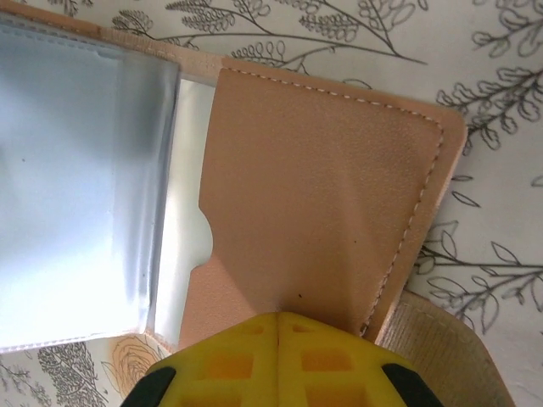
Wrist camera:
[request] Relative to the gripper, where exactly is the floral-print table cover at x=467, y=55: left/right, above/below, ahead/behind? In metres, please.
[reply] 0.037 metres right / 0.071 metres up / 0.001 metres forward
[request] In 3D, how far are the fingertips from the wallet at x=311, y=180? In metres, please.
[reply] 0.044 metres
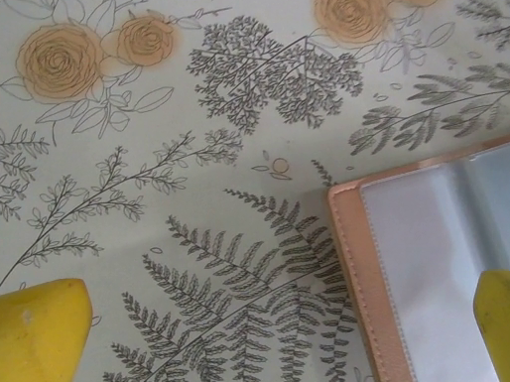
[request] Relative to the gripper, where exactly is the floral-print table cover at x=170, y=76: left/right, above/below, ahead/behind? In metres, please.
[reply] 0.053 metres left / 0.023 metres up / 0.115 metres forward
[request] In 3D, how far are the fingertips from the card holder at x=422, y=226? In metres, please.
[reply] 0.103 metres
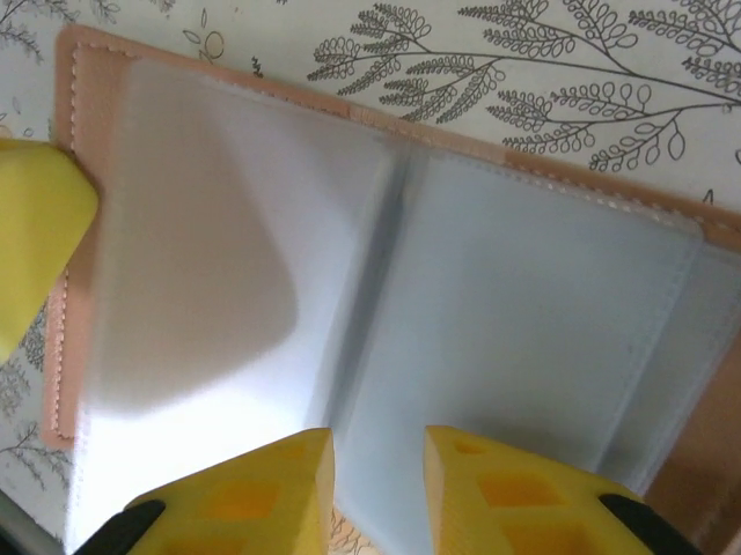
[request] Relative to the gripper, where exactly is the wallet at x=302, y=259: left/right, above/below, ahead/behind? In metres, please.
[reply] 0.019 metres left / 0.026 metres up / 0.039 metres forward
